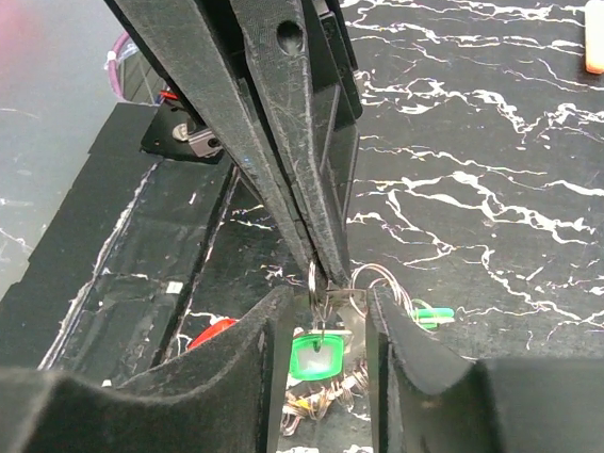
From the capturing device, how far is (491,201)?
0.35 metres

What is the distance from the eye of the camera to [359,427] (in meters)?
0.27

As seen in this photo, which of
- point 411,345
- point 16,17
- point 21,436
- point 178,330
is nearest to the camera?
point 21,436

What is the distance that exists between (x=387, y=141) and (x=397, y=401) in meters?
0.34

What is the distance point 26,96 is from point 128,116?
10.7cm

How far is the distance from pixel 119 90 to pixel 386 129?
9.97 inches

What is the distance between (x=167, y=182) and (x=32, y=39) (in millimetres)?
260

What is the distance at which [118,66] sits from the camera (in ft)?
1.55

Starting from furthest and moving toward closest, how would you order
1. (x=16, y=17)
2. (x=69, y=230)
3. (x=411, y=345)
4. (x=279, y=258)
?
1. (x=16, y=17)
2. (x=69, y=230)
3. (x=279, y=258)
4. (x=411, y=345)

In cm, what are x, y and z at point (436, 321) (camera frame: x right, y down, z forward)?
(9.0, 6.3, 30.0)

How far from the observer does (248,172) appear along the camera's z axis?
0.489ft

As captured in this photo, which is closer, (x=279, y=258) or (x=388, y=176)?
(x=279, y=258)

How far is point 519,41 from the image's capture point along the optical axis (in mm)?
466

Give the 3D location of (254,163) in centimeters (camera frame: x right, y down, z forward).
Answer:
(-1.5, -2.0, 14.8)

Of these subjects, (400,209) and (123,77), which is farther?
(123,77)

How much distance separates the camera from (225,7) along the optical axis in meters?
0.15

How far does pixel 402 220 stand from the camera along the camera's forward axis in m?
0.35

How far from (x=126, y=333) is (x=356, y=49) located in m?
0.34

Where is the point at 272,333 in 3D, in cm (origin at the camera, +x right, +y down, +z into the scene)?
(-0.7, 2.8, 12.1)

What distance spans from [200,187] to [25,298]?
0.14 meters

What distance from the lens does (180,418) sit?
0.192 feet

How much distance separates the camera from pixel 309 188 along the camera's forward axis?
0.478 ft
